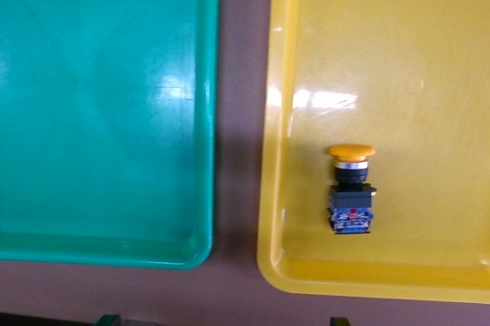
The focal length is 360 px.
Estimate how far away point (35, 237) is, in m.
0.349
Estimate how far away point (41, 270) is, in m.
0.363
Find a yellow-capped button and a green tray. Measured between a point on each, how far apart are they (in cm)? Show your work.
Yellow-capped button: at (344, 152), depth ≈ 31.0 cm
Green tray: at (86, 81), depth ≈ 32.2 cm
Offset in the image plane ≈ 24.2 cm
Depth offset = 32.2 - 31.0 = 1.2 cm
Total distance = sqrt(offset in the image plane^2 + depth offset^2) = sqrt(24.2^2 + 1.2^2) = 24.2 cm
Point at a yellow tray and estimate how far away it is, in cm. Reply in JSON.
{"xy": [418, 68], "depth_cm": 31.2}
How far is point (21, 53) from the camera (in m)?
0.318
